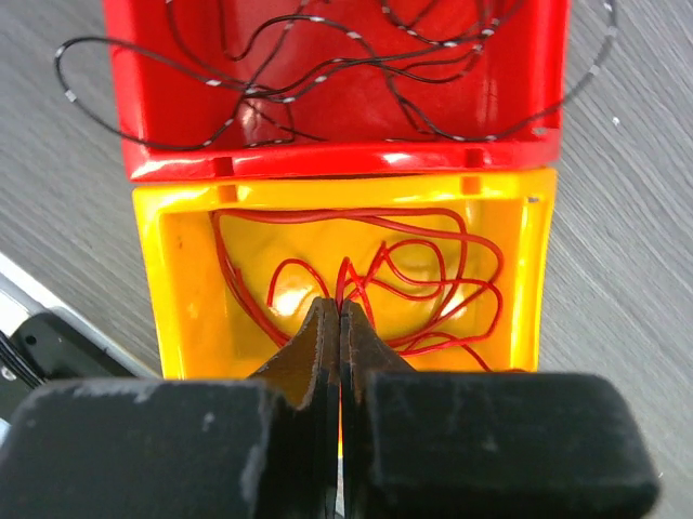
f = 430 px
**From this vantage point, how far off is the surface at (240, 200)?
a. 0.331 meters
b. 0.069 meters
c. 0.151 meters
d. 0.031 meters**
c

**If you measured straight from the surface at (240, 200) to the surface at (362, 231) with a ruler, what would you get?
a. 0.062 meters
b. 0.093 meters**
b

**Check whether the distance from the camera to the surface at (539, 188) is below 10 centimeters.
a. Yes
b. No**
b

